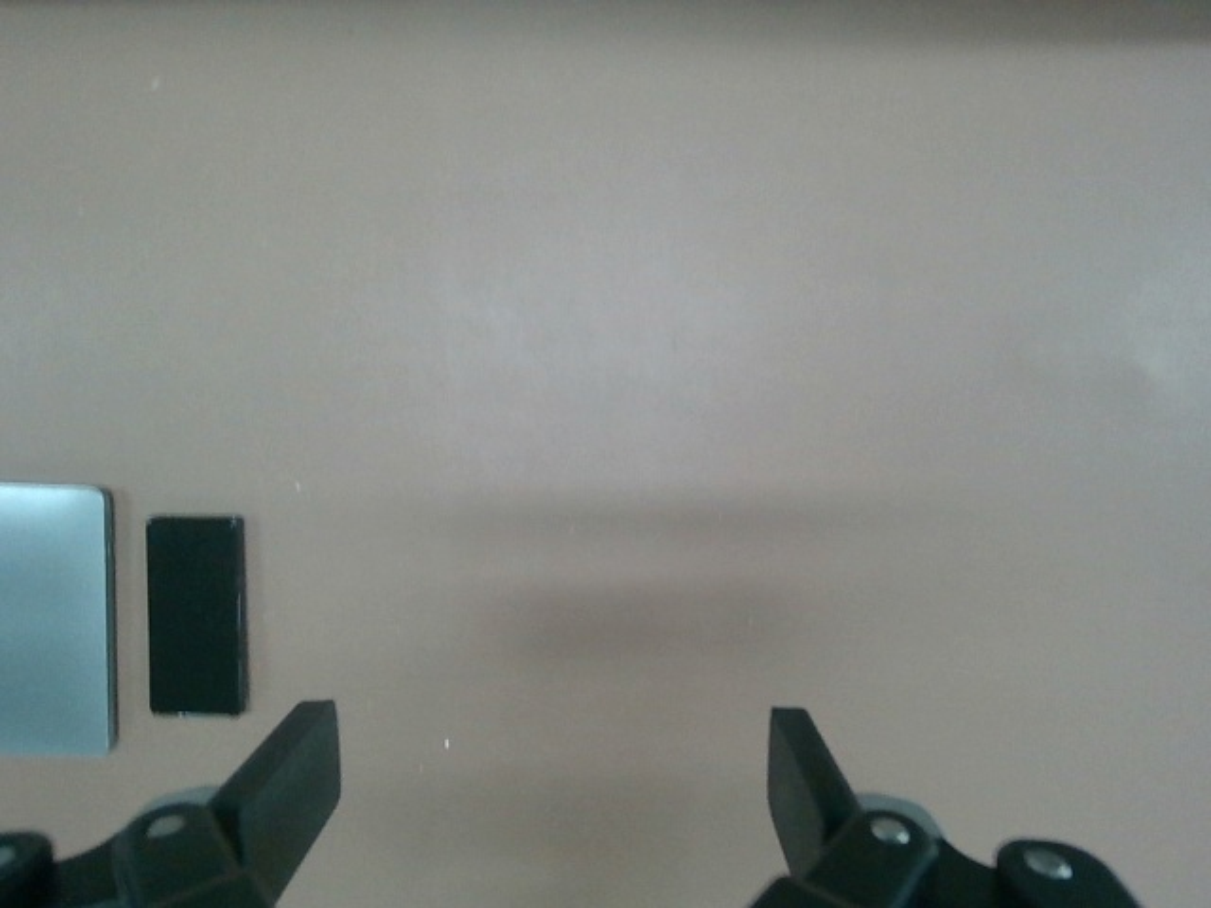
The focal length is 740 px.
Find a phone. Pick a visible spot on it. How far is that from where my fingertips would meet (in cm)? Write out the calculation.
Where the fingertips would meet: at (562, 723), depth ≈ 16.4 cm
Phone: at (199, 613), depth ≈ 55.8 cm
Ahead = object depth − fingertip depth = 55.8 − 16.4 = 39.4 cm
Right of the fingertips ≈ -30.4 cm
Down from the fingertips ≈ 6.1 cm
Straight-line distance = √(ahead² + right² + down²) = √(39.4² + (-30.4)² + 6.1²) = 50.1 cm
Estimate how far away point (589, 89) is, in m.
0.538
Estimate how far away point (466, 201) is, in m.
0.544
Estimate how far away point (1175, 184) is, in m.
0.544
